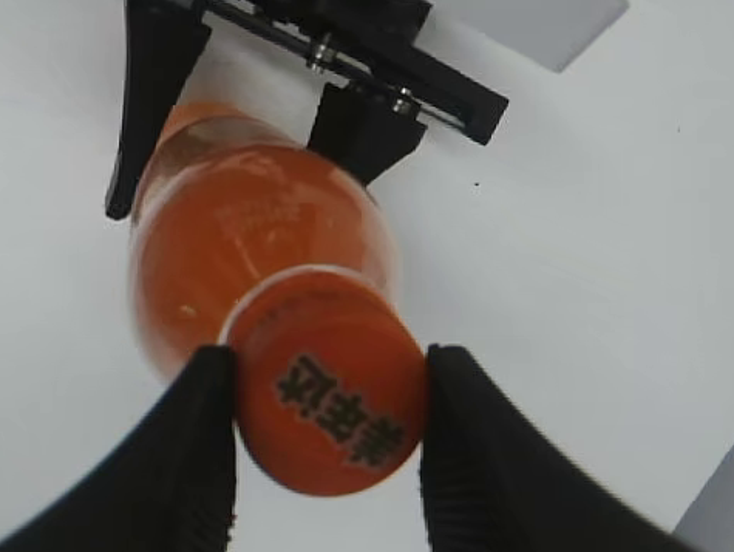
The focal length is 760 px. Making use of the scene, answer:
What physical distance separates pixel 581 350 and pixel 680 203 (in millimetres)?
95

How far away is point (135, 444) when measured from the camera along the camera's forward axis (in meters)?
0.089

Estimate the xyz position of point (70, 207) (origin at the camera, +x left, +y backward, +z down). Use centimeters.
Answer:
(12.5, -31.6, -2.9)

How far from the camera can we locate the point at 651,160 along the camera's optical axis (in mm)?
404

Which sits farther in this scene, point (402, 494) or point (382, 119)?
point (402, 494)

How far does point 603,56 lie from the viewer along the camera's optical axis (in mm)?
379

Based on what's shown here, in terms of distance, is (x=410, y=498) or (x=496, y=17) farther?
(x=410, y=498)

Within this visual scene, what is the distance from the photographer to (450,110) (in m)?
0.263

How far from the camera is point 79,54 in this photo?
30.2cm

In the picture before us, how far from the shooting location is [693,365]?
45.1 centimetres

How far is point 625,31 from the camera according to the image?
1.243 feet

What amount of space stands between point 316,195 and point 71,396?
232mm

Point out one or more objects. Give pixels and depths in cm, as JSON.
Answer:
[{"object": "orange cap", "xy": [334, 405], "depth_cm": 10.8}]

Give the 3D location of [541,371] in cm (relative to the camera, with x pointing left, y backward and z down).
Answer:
(-9.5, -41.8, 5.2)

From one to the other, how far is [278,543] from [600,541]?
13.67 inches

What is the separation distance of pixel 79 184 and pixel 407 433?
0.813 ft

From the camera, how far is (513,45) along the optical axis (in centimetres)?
17.2

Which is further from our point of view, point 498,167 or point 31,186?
point 498,167
